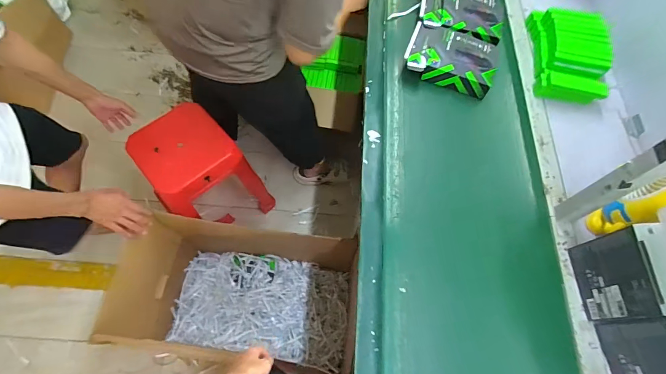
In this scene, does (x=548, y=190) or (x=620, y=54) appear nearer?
(x=548, y=190)

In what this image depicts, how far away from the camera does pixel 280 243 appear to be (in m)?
1.379

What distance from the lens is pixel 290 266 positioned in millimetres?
1362

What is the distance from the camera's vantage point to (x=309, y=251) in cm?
139.4

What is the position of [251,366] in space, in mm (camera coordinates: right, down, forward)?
(-135, 299, 580)

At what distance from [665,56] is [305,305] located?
1.281m

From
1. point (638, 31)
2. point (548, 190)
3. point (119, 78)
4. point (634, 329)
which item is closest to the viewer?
point (634, 329)

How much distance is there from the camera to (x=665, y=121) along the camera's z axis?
80.0 centimetres

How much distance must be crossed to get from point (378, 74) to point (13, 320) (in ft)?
5.316

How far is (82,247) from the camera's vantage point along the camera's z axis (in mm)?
1424

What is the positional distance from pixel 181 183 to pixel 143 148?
16.5cm

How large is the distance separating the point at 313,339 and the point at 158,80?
1496 mm

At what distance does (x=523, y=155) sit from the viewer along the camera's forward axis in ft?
2.791

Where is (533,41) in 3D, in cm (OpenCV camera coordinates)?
(58.4, -42.3, 99.8)

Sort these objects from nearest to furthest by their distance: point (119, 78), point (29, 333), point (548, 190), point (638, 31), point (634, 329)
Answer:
point (634, 329) < point (548, 190) < point (638, 31) < point (29, 333) < point (119, 78)

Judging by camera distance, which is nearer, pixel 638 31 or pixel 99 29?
pixel 638 31

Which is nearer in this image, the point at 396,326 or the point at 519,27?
the point at 396,326

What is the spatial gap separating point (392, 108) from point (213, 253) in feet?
3.085

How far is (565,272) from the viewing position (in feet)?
2.507

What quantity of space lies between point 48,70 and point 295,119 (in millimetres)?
813

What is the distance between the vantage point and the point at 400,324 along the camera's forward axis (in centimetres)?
71.4

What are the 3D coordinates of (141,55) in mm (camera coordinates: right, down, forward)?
(-1028, -709, 1875)

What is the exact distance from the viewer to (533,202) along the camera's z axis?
2.642 feet
